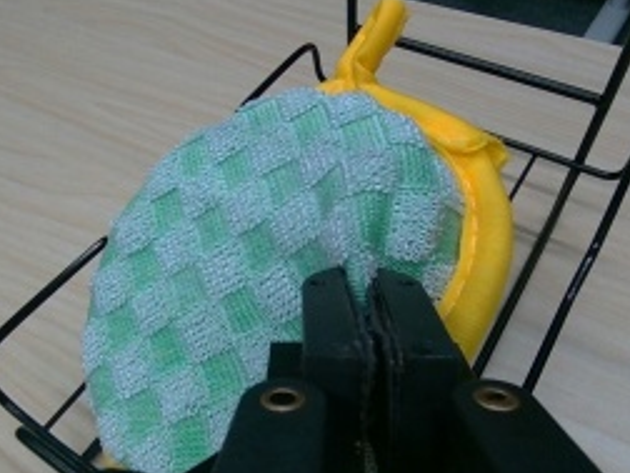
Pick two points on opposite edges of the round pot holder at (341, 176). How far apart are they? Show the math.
Real size ≈ 12.1 cm
Edge pixels: (95, 410), (486, 136)
Apparent size = sqrt((486 - 95)^2 + (410 - 136)^2) = 477 px
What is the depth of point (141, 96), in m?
0.325
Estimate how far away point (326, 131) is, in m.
0.127
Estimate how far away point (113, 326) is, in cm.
14.3
